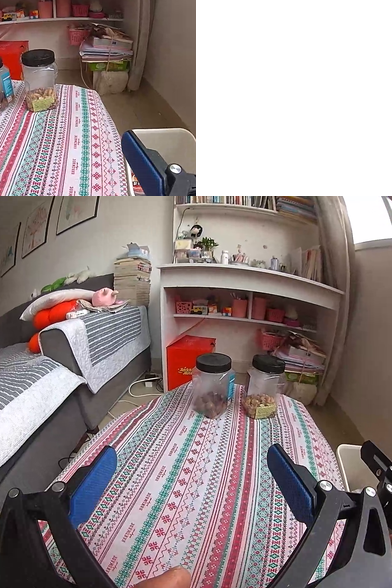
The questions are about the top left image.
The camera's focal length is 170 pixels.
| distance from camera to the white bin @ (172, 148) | 500 millimeters |
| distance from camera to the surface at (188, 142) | 456 millimeters |
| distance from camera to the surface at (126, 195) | 304 millimeters |
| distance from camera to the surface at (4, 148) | 361 millimeters |
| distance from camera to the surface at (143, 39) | 980 millimeters |
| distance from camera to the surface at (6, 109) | 488 millimeters |
